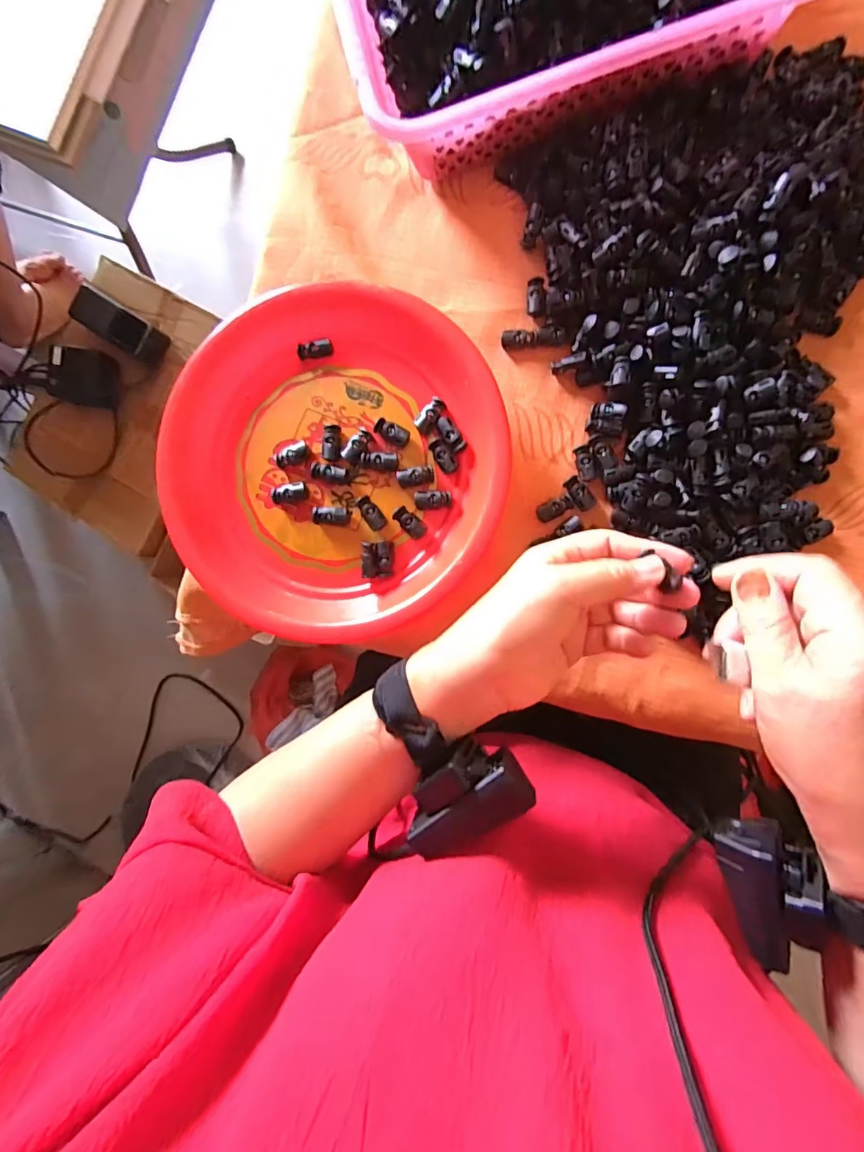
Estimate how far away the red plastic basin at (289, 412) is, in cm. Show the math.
Edges: (333, 282), (333, 645)
Actual size: about 27.5 cm
Apparent size = 645 - 282 = 363 px
Focal length: about 500 px
Distance from the camera = focal length * actual size / apparent size = 500 * 27.5 / 363 = 37.9 cm
